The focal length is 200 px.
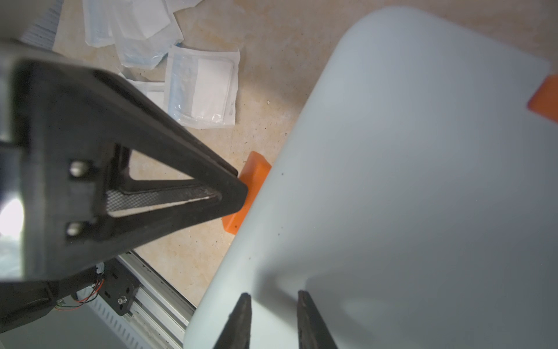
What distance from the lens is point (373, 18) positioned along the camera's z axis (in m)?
0.082

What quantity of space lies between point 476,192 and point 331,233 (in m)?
0.056

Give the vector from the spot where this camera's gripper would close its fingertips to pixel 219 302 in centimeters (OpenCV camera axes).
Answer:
(-3.0, 0.8, 0.8)

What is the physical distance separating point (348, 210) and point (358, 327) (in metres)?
0.048

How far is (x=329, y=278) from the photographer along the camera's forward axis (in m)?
0.089

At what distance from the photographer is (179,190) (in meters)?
0.114

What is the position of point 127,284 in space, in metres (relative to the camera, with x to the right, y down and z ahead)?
(-0.247, 0.157, 0.324)

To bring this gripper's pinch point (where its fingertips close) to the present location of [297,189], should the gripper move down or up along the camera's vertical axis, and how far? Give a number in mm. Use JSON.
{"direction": "up", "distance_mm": 48}

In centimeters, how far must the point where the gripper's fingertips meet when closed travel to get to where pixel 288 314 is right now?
1.0

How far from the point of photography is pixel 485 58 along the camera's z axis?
2.85 inches

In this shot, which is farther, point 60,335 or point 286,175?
point 60,335

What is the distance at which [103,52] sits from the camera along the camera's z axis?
1.059ft

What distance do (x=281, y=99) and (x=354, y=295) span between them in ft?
0.716

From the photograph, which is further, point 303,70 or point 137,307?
point 137,307

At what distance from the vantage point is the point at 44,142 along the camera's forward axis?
56mm

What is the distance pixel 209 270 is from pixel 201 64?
278mm

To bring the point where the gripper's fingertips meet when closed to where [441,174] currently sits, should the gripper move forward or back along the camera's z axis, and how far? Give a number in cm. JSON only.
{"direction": "back", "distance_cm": 1.8}

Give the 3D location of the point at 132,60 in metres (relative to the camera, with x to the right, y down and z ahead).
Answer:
(-0.215, -0.172, 0.293)

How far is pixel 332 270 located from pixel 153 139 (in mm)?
91

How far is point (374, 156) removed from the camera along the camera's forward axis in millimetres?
83

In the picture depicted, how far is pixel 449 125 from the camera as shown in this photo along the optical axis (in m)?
0.076

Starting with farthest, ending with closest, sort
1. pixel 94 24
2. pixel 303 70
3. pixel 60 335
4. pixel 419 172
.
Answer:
1. pixel 60 335
2. pixel 94 24
3. pixel 303 70
4. pixel 419 172

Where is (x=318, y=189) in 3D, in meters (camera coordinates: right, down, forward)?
(0.019, 0.002, 0.089)

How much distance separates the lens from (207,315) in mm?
105

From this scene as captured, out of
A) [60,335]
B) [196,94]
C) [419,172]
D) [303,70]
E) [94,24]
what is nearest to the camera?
[419,172]

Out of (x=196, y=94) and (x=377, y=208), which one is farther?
(x=196, y=94)

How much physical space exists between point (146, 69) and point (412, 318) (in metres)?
0.397
